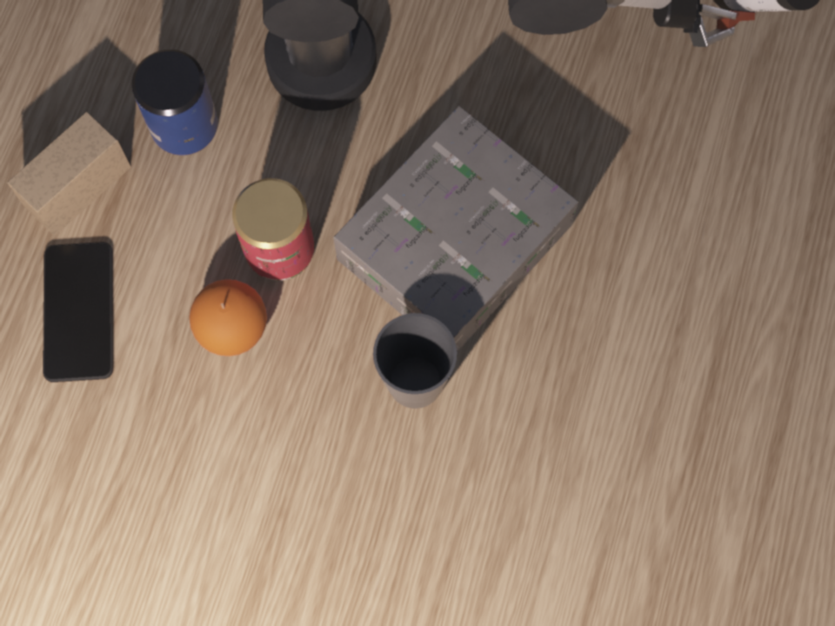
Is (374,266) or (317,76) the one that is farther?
(317,76)

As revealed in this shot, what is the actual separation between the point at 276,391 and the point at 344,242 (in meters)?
0.170

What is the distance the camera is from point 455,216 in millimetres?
1468

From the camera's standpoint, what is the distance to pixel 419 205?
1472mm

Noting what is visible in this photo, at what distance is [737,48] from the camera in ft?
5.255

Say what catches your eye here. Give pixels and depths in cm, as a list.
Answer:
- phone [77, 312]: 150.8 cm

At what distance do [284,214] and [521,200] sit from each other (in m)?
0.240

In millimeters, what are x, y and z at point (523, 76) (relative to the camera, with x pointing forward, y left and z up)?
(1592, -116, 258)

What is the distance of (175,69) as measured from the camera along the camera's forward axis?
1475 mm

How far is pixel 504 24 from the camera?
1611mm

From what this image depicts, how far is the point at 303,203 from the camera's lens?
56.49 inches

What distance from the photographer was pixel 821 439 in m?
1.476

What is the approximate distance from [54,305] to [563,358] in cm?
53.0

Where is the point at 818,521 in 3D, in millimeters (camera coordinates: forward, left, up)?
(1452, -400, -208)

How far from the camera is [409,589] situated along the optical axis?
4.702 ft

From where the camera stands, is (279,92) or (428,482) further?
(279,92)

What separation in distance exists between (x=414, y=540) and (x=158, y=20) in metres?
0.641
